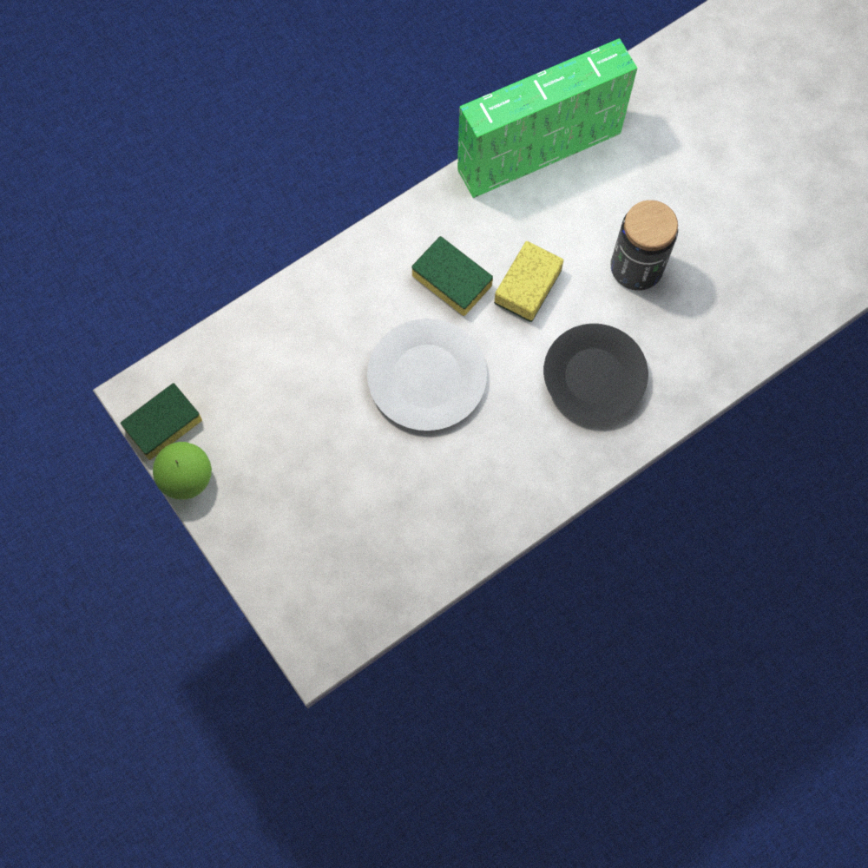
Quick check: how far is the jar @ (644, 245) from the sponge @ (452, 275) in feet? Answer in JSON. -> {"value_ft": 1.0}
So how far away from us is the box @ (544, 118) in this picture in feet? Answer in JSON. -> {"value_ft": 6.4}
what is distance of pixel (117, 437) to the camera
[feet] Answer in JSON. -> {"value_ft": 9.4}
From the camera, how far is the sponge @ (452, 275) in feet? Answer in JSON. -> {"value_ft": 6.6}
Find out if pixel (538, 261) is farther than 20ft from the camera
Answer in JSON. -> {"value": false}
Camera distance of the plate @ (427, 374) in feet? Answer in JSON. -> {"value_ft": 6.5}
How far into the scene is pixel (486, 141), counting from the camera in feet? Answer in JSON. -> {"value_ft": 6.4}
